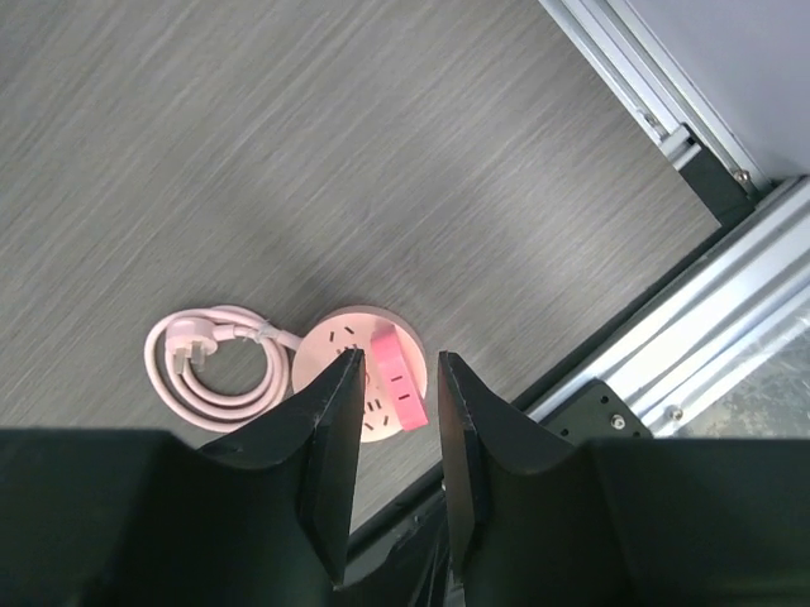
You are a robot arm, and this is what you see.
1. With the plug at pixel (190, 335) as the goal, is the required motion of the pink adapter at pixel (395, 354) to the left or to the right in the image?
left
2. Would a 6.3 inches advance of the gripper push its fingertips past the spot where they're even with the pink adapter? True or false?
true
